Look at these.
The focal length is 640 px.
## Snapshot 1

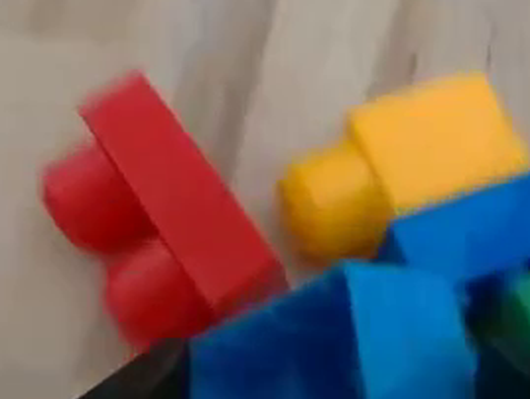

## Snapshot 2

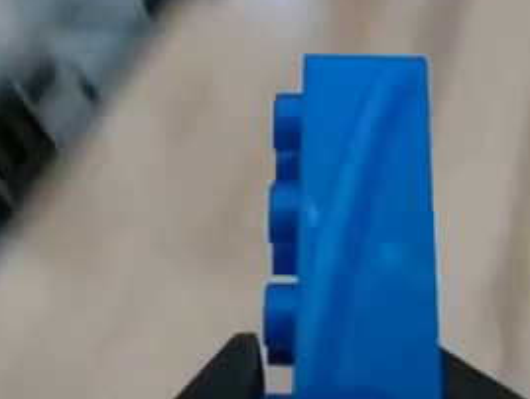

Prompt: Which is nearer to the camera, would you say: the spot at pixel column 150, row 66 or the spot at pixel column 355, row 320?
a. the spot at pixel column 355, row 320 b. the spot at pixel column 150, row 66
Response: a

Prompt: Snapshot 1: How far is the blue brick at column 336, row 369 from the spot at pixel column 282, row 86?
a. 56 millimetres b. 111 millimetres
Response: b

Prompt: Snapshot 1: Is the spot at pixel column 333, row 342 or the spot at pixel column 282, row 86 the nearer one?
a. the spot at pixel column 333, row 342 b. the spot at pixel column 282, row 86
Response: a

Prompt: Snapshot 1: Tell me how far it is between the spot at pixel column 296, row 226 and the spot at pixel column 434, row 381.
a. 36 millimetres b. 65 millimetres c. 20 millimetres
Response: b

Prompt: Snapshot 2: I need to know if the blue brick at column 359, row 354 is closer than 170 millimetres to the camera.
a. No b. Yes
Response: b

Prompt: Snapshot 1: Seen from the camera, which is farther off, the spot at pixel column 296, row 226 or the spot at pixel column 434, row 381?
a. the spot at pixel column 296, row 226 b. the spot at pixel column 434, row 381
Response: a

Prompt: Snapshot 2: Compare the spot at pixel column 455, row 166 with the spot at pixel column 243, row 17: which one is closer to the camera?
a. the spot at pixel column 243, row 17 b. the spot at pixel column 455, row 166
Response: b

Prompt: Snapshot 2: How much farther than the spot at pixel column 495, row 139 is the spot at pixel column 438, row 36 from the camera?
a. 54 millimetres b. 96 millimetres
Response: a

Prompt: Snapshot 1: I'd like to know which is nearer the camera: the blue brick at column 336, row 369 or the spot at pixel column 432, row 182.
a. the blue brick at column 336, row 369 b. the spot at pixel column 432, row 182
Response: a

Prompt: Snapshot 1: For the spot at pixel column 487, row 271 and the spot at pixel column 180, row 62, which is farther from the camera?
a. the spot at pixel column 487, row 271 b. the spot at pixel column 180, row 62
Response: b

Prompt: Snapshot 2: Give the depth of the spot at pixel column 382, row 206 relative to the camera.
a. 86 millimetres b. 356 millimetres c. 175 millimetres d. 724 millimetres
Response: a

